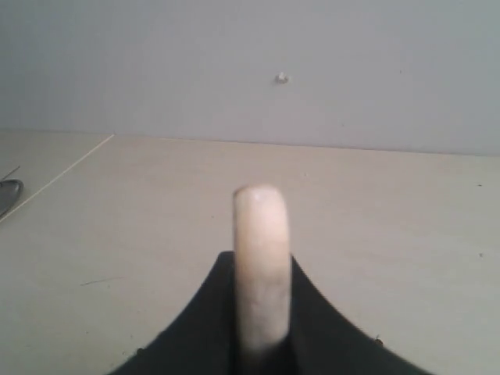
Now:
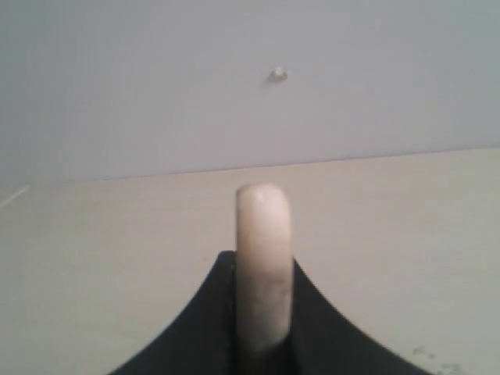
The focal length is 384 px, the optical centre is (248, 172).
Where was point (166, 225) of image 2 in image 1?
[196, 187]
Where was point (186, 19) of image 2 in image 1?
[217, 32]
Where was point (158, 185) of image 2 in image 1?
[199, 151]
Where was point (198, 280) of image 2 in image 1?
[205, 233]
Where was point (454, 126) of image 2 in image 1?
[421, 135]
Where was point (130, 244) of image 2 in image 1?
[171, 199]
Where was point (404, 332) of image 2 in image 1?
hidden
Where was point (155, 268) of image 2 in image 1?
[182, 219]
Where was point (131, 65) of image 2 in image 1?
[180, 60]
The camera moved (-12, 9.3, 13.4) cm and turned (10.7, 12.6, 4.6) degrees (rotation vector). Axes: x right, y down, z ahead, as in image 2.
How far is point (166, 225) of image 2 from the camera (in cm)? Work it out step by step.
Same point in image 1: (196, 187)
Lens distortion: small
Corrected for the turn = (196, 187) rotated by (-10.7, -12.6, -4.6) degrees = (108, 272)
Disparity in x = 108 - 166 = -58 px
Pixels from centre = 108 - 248 = -140 px
Depth = (focal length · move right - pixels from centre · move ahead) / disparity = (384 · (-12) - (-140) · 13.4) / (-58) = (-4608 - (-1876)) / (-58) = -2732 / (-58) = 47.1 cm
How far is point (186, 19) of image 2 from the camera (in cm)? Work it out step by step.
Same point in image 1: (217, 32)
Lens distortion: small
Corrected for the turn = (217, 32) rotated by (-10.7, -12.6, -4.6) degrees = (124, 111)
Disparity in y = 111 - 19 = 92 px
Pixels from centre = 111 - 172 = -61 px
Depth = (focal length · move down - pixels from centre · move ahead) / disparity = (384 · 9.3 - (-61) · 13.4) / 92 = (3571.2 - (-817.4)) / 92 = 4388.6 / 92 = 47.7 cm
